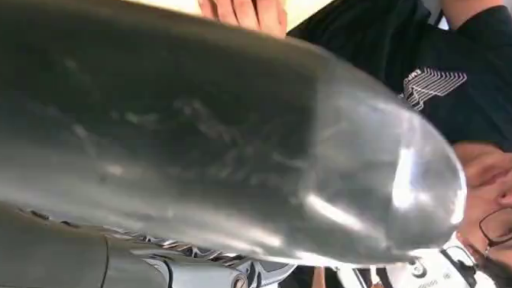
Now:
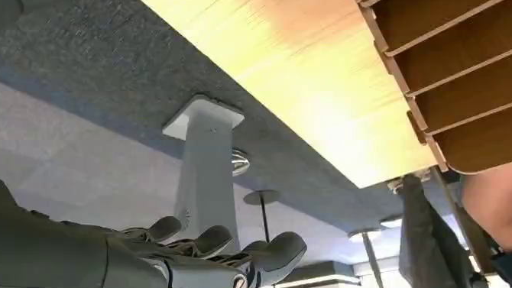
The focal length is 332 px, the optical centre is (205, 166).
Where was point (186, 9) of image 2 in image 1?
out of view
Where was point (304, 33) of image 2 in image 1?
out of view
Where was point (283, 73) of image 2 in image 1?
out of view
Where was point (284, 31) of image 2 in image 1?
out of view
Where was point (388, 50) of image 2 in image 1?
out of view
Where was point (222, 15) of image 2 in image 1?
out of view
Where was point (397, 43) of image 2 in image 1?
out of view
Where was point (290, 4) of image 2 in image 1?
out of view
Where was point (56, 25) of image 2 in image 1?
out of view
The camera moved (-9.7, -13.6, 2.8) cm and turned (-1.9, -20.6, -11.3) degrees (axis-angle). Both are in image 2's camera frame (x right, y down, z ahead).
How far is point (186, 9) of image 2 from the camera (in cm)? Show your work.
Match in image 1: out of view, so can't triangulate
Estimated depth ≈ 23.6 cm
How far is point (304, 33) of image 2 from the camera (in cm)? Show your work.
Match in image 1: out of view, so can't triangulate
Estimated depth ≈ 26.3 cm
